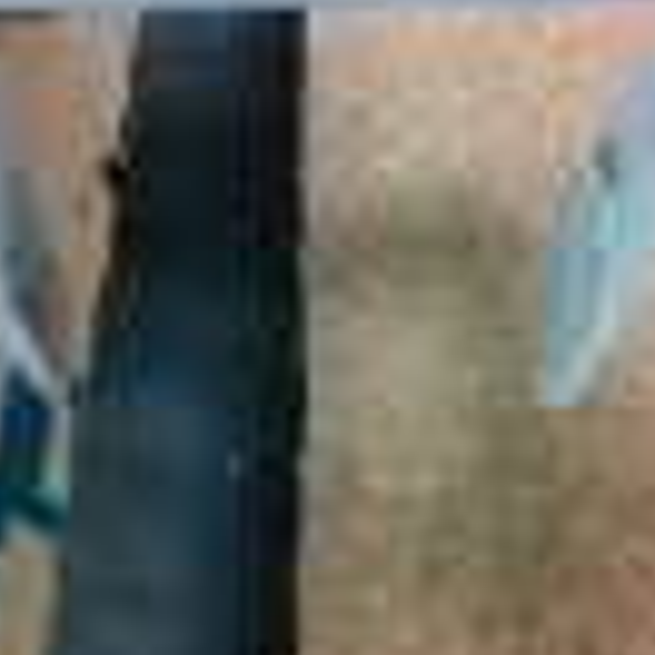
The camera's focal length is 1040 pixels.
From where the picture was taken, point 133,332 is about 5 inches away.
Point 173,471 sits 5 inches from the camera.
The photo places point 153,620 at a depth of 5 inches.
